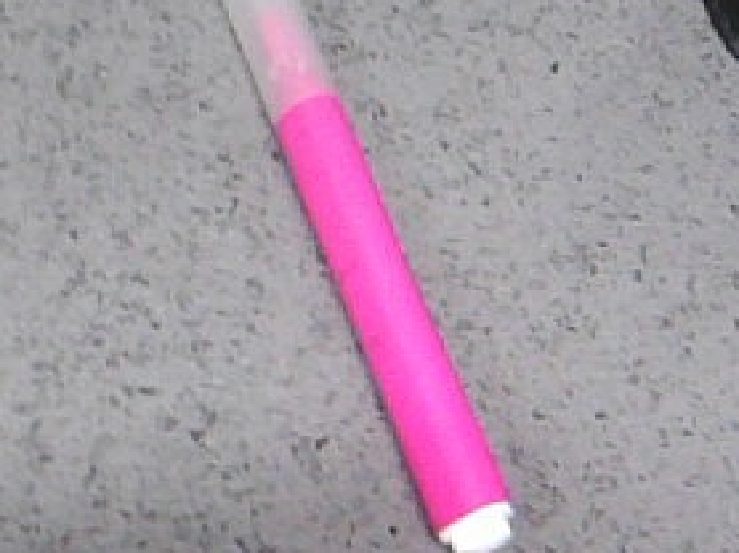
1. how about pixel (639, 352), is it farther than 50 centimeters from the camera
no
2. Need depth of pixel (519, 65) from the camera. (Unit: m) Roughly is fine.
Roughly 0.31 meters from the viewpoint.
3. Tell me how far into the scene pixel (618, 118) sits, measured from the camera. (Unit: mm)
It's about 305 millimeters away.
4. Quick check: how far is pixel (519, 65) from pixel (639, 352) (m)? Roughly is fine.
Close to 0.07 meters.
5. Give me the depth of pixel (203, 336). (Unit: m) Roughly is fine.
Roughly 0.26 meters from the viewpoint.
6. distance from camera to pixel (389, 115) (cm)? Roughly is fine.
It's roughly 29 centimeters from the lens.
